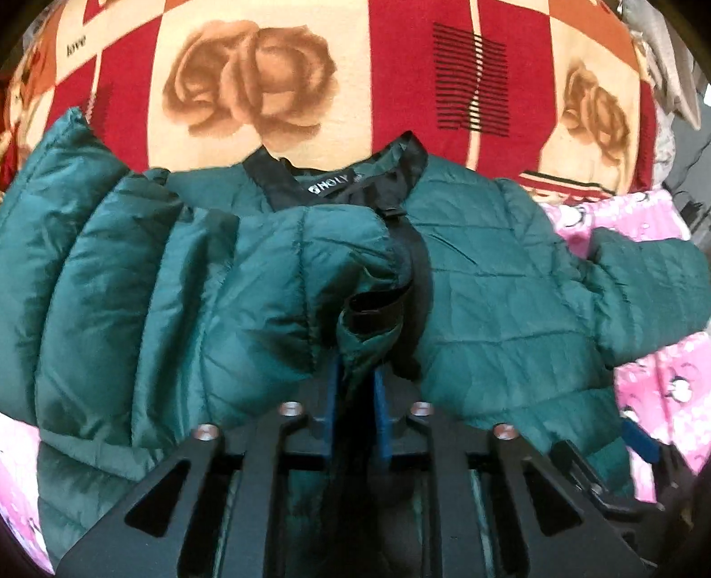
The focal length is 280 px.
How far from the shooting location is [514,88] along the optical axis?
0.760 ft

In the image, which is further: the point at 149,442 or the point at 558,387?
the point at 558,387

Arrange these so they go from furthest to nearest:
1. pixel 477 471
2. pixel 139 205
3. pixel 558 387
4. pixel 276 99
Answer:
pixel 276 99, pixel 558 387, pixel 139 205, pixel 477 471

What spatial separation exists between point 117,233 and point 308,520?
154 mm

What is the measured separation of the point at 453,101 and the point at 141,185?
300mm

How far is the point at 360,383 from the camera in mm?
102

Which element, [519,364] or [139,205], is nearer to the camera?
[139,205]

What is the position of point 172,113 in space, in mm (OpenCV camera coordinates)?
(-203, -196, 212)

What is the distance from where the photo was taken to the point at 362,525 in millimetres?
87

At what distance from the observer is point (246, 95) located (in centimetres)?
21.9

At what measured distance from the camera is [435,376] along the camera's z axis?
14.1 cm

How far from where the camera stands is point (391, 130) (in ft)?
0.83

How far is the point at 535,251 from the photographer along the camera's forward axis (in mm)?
205

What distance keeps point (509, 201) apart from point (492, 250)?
71mm

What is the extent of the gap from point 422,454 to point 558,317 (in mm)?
178

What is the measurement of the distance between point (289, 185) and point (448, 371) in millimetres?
180

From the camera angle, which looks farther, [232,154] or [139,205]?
[232,154]

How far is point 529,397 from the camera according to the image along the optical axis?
0.454 ft

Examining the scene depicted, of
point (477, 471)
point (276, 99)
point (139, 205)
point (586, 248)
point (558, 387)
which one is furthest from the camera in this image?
point (586, 248)

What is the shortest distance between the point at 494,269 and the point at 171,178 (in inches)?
11.61

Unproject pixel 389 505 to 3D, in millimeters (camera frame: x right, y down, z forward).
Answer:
(15, 95, 94)

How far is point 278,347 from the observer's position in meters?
0.10

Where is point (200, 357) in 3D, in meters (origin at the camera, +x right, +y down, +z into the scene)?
(-0.067, 0.029, 0.103)
